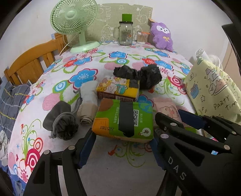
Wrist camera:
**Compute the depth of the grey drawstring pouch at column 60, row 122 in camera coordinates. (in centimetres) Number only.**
10.2

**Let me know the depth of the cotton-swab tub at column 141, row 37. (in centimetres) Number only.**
43.4

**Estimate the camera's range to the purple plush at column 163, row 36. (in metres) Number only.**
0.380

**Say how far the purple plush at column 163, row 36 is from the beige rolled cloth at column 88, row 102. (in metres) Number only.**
0.540

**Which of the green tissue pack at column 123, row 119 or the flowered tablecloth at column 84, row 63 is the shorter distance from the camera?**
green tissue pack

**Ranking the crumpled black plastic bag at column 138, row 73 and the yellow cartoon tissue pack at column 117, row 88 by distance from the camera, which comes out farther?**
crumpled black plastic bag

